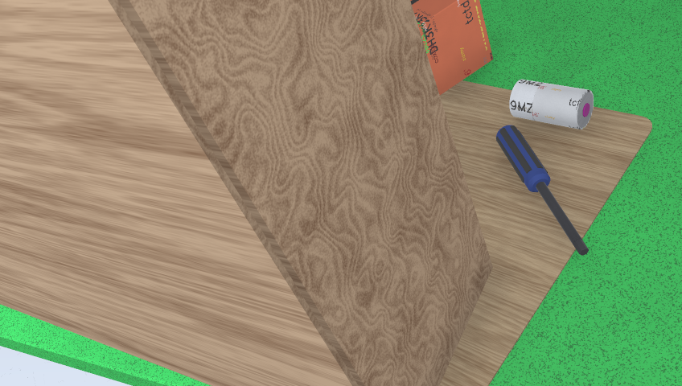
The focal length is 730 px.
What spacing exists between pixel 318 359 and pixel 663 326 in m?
0.231

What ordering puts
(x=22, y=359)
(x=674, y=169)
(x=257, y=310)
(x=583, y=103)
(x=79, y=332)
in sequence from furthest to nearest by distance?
1. (x=22, y=359)
2. (x=79, y=332)
3. (x=583, y=103)
4. (x=674, y=169)
5. (x=257, y=310)

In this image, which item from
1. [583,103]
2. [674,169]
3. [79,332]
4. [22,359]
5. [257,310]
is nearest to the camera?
[257,310]

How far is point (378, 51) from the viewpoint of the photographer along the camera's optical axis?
0.372m

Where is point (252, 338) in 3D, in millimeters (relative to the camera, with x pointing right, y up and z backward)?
(-51, -84, -428)

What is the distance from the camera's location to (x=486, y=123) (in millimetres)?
658

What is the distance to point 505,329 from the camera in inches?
20.00

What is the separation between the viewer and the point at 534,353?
49.0cm

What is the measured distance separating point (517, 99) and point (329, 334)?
13.00 inches

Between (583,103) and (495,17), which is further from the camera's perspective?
(495,17)

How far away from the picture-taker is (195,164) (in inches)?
11.70

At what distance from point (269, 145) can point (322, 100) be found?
0.042m

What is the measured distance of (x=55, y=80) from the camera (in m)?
0.300

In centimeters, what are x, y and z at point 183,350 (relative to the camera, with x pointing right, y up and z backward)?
(-11.1, -11.1, -52.0)

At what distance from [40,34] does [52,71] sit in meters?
0.021

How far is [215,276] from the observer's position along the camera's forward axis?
381 mm

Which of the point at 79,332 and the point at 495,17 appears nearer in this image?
the point at 79,332

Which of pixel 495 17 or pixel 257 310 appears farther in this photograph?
pixel 495 17

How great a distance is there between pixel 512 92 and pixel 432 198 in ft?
0.728

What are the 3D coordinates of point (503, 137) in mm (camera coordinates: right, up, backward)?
(135, 47, -613)

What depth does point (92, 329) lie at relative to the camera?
0.605 m

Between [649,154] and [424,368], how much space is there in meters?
0.256

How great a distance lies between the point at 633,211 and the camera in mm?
542
